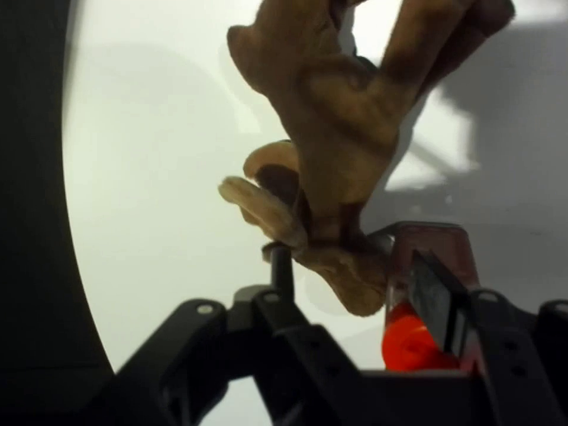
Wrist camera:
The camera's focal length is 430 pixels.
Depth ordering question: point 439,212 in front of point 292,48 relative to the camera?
No
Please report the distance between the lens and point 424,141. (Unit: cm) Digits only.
26.1
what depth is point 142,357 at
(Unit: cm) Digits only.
9.7
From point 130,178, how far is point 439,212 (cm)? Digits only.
22.5
